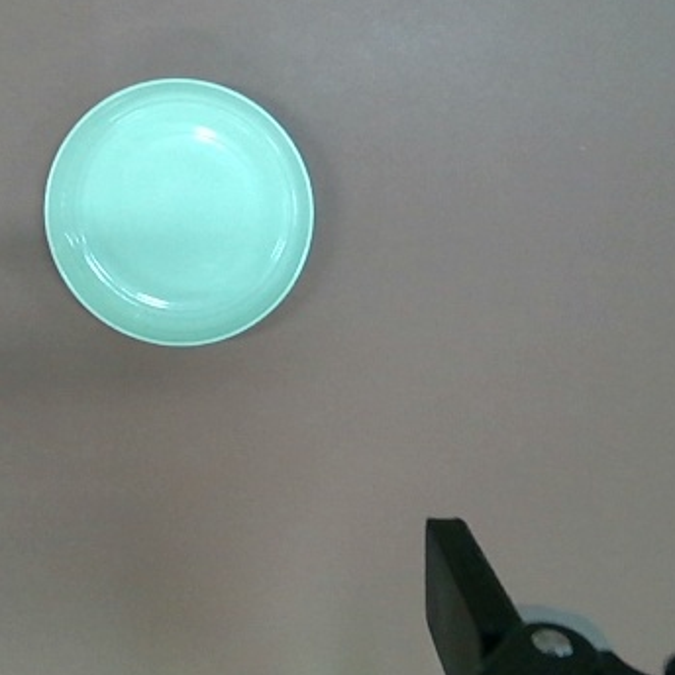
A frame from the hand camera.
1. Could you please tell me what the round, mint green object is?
It is a plate.
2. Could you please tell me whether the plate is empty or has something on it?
The plate is empty.
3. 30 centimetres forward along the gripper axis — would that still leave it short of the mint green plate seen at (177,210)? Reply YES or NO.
YES
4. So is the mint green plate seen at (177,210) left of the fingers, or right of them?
left
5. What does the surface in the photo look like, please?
A plain, smooth greyish-brown surface.
